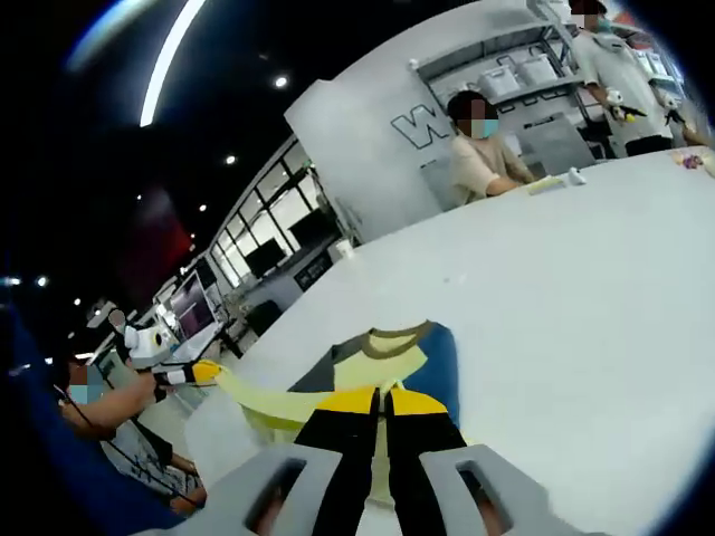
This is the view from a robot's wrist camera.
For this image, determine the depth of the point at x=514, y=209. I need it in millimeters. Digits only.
615
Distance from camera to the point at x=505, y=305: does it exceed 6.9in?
yes
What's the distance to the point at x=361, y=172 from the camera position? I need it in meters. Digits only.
2.688
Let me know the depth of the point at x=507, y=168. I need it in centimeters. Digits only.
105.3
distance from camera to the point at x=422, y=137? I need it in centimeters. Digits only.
233.8
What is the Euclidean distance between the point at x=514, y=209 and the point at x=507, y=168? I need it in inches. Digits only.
26.6
